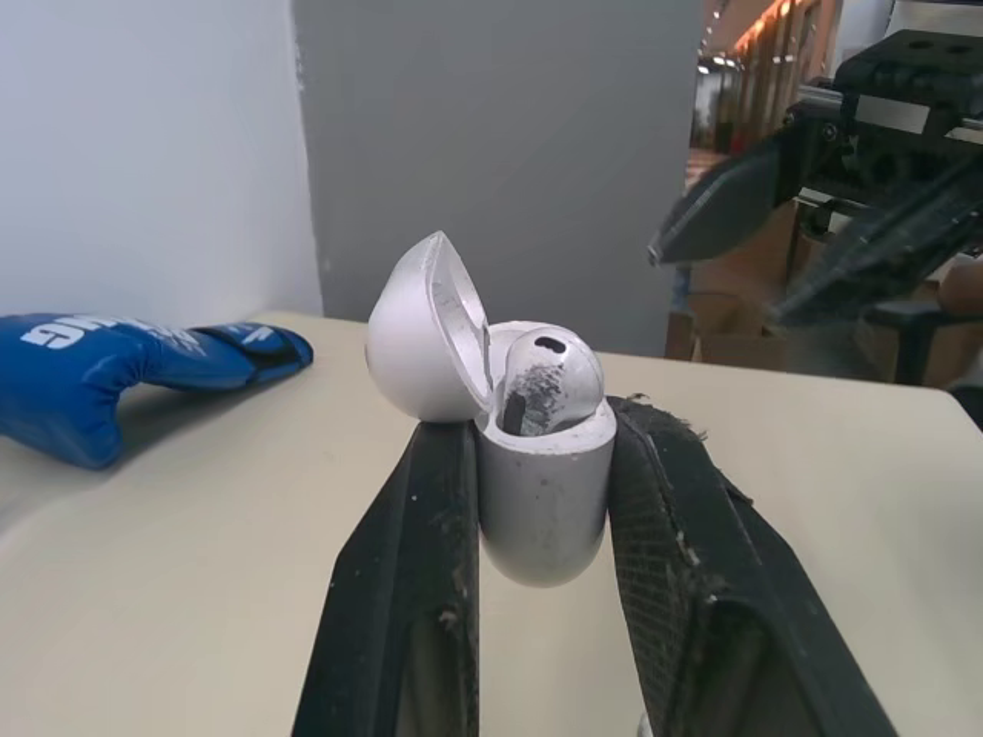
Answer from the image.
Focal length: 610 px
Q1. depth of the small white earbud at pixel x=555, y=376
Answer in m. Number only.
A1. 0.084

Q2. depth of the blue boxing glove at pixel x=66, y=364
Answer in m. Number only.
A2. 0.400

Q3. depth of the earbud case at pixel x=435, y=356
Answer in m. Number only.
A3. 0.077

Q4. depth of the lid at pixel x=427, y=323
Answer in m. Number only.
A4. 0.077

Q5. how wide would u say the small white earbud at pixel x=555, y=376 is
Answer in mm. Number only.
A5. 14

